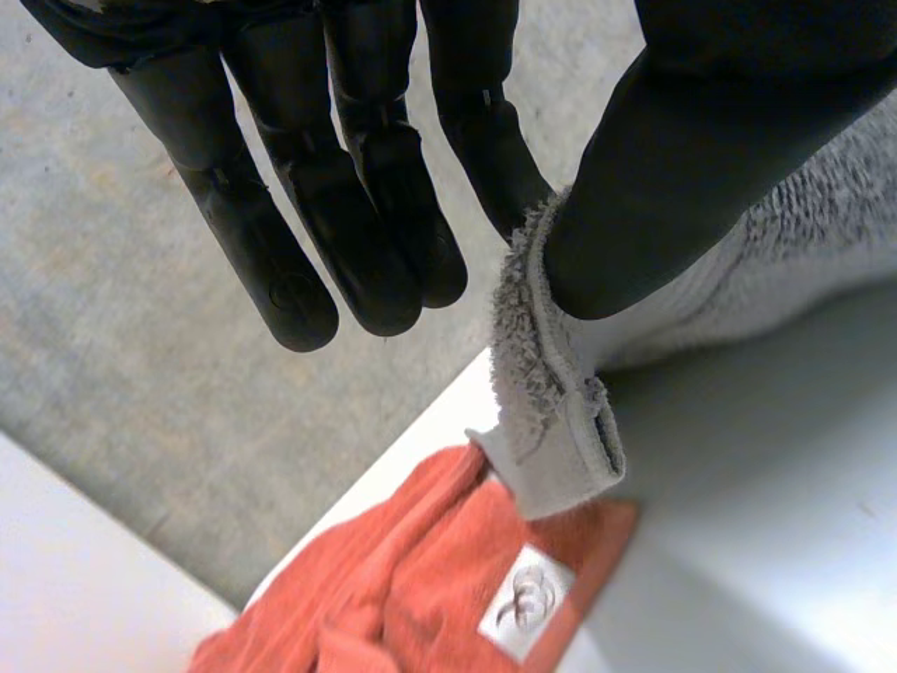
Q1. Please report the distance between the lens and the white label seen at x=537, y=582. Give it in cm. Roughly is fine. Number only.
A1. 29

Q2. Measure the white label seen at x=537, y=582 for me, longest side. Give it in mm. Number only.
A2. 52

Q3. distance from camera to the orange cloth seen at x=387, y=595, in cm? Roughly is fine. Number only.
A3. 36

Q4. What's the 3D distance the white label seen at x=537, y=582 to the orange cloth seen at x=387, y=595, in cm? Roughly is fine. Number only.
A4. 12

